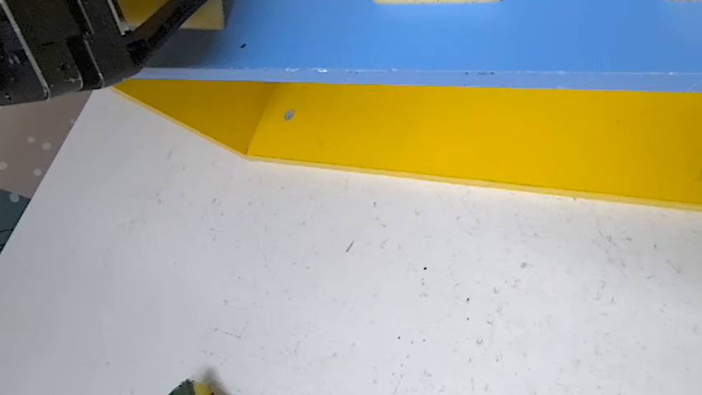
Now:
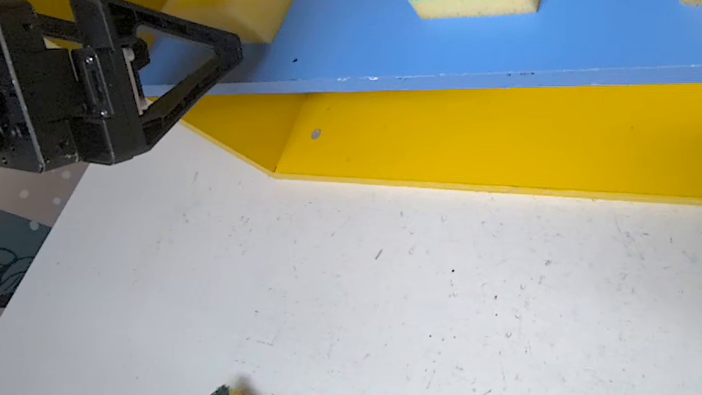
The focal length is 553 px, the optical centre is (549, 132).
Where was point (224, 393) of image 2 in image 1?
[188, 388]
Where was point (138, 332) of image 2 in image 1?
[109, 316]
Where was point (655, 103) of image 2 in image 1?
[644, 95]
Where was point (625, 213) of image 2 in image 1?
[607, 215]
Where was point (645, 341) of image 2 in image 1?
[622, 357]
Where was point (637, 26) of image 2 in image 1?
[610, 23]
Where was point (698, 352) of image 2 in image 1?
[678, 373]
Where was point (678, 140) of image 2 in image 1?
[667, 137]
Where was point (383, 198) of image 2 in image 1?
[356, 186]
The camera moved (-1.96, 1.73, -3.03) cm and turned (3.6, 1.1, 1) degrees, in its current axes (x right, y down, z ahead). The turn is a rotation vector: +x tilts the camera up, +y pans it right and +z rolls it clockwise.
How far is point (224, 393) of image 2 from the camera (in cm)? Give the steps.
In image 1: (188, 388)
Lens distortion: small, but non-square pixels can throw off triangulation
Estimated depth ≈ 38.2 cm
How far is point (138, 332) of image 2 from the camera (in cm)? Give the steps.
In image 1: (109, 316)
Lens distortion: small, but non-square pixels can throw off triangulation
Estimated depth ≈ 46.7 cm
